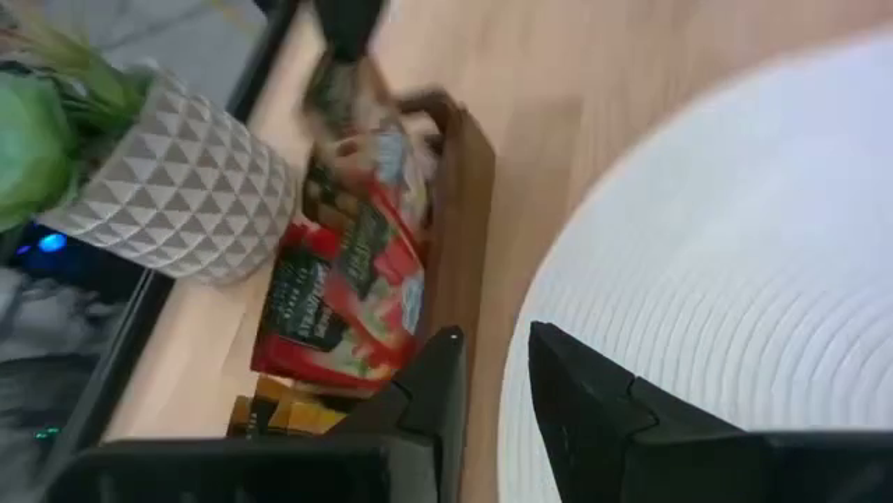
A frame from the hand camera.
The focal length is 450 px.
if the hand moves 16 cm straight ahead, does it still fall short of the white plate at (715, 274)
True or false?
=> false
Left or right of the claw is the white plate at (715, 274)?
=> right
